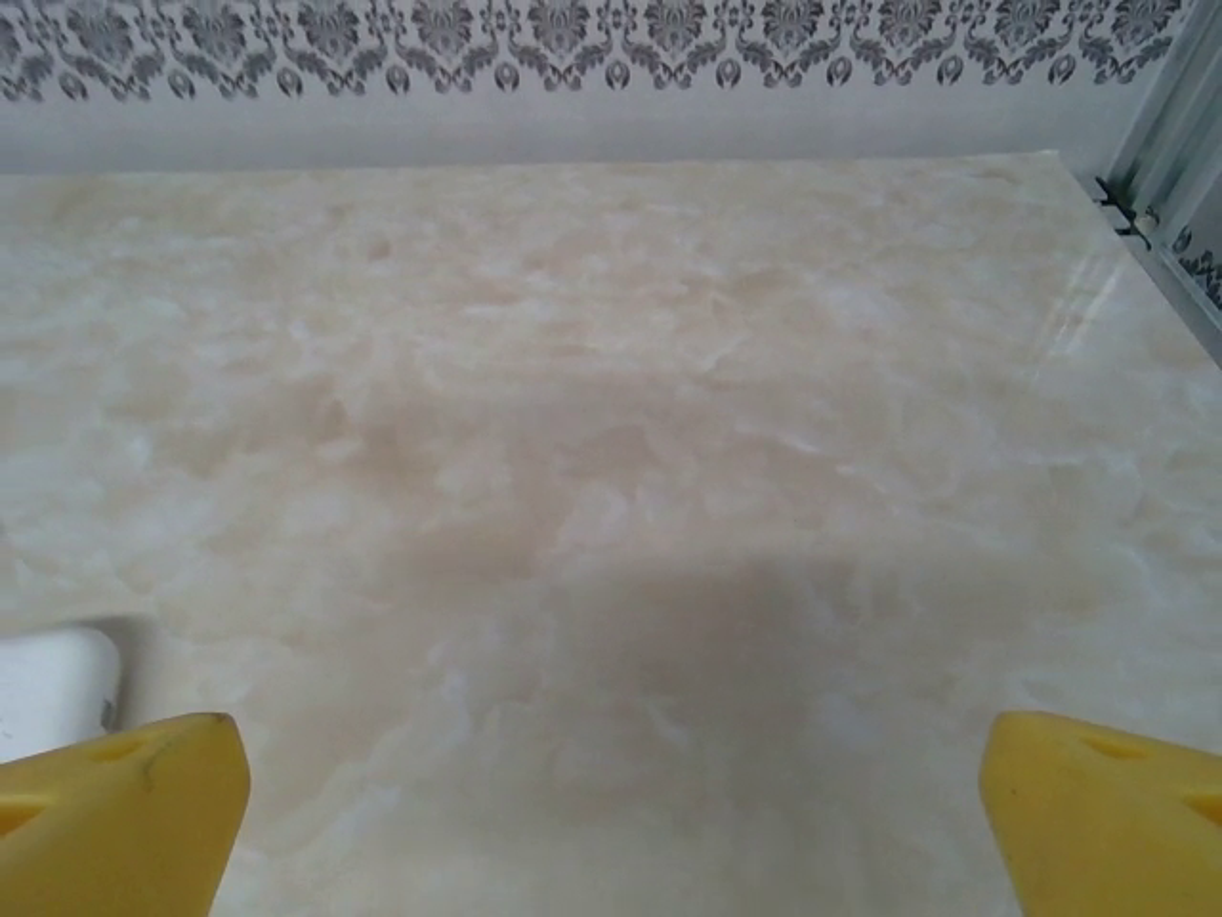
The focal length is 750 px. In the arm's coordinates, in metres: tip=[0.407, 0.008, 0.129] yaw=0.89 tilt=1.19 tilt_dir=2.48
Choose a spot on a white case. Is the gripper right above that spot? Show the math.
White case: pixel (54, 692)
Spot straight below the gripper: below the picture
Error right in the picture ~ -0.158 m
Error up in the picture ~ 0.055 m
Picture right, in the arm's axes = (cos(yaw), sin(yaw)) = (cos(0.89), sin(0.89)) = (0.629, 0.777)
Picture up, in the arm's axes = (-sin(yaw), cos(yaw)) = (-0.777, 0.629)
Move = error right * picture right + error up * picture up = -0.158 * (0.629, 0.777) + 0.055 * (-0.777, 0.629) = (-0.142, -0.088) m
New position = tip + move = (0.407, 0.008) + (-0.142, -0.088) = (0.265, -0.080) m
Length of the move = sqrt((-0.142)**2 + (-0.088)**2) = 0.167 m
Lined up (within 0.02 m)? 0.167 >= 0.02, so no
